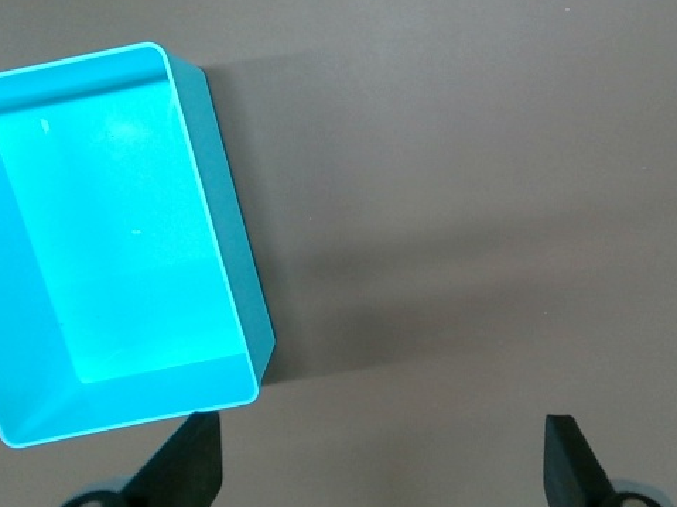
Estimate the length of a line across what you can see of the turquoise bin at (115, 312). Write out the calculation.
True size ≈ 33.0 cm
Edge pixels: (61, 59), (137, 423)
Size in the image = √((137 - 61)² + (423 - 59)²) = 372 px
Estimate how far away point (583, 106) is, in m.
0.54
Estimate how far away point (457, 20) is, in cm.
51.9
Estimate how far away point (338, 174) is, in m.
0.55
